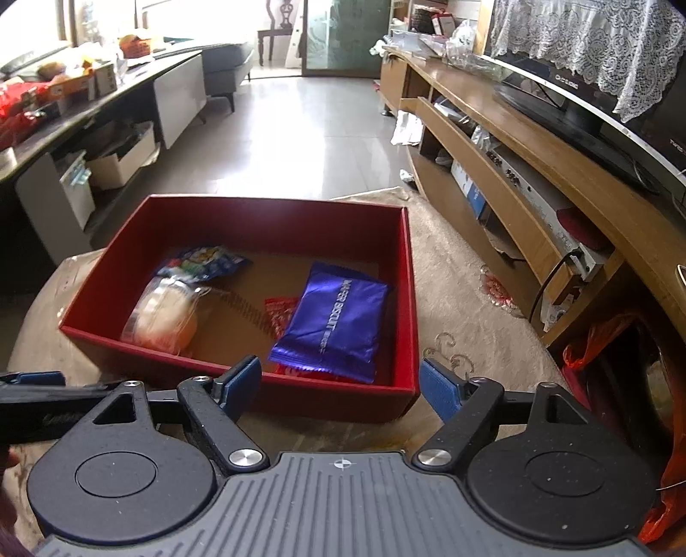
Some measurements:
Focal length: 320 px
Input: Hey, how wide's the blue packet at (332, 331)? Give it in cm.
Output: 6.7 centimeters
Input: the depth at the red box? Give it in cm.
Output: 30.7 centimeters
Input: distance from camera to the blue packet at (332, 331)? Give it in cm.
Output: 23.2 centimeters
